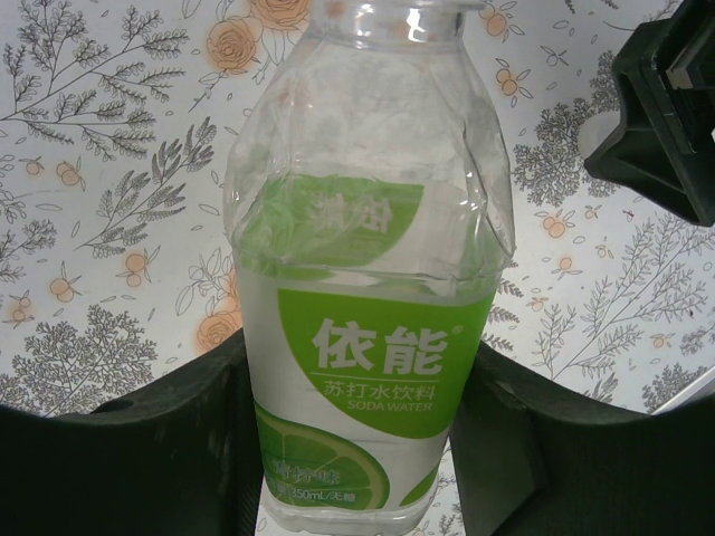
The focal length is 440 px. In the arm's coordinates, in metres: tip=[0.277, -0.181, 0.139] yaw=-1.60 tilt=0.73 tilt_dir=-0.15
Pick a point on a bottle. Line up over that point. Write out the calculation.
Bottle: at (369, 214)
Spot straight below the gripper: (356, 324)
Offset right in the image: about -0.002 m
Offset up in the image: about 0.038 m
Image right, in the arm's axes = (cos(yaw), sin(yaw)) = (cos(-1.60), sin(-1.60)) = (-0.029, -1.000)
Image up, in the arm's axes = (-sin(yaw), cos(yaw)) = (1.000, -0.029)
Move = offset right * image right + offset up * image up = -0.002 * (-0.029, -1.000) + 0.038 * (1.000, -0.029) = (0.038, 0.001) m
New position = tip + move = (0.277, -0.181) + (0.038, 0.001) = (0.315, -0.180) m
Distance to move = sqrt(0.038^2 + 0.001^2) = 0.038 m
Lined up before the move (within 0.02 m)? 0.038 >= 0.02, so no
